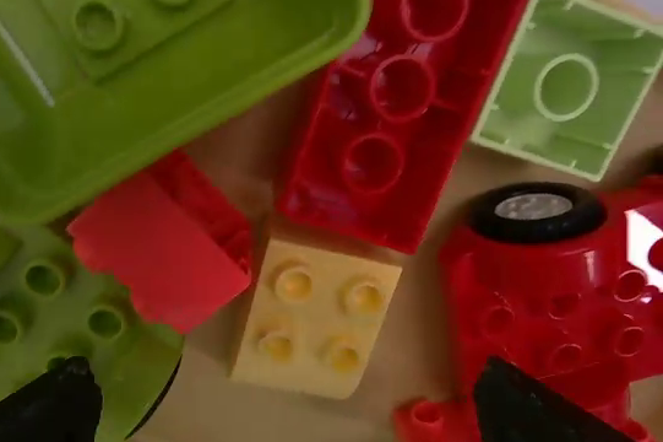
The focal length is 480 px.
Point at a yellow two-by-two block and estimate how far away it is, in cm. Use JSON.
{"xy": [315, 319], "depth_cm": 11.8}
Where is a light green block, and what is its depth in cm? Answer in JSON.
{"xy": [565, 84], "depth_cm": 9.9}
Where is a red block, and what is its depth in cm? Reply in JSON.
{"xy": [394, 97], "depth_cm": 9.8}
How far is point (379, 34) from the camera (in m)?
0.10
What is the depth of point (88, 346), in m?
0.11
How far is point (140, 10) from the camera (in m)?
0.09
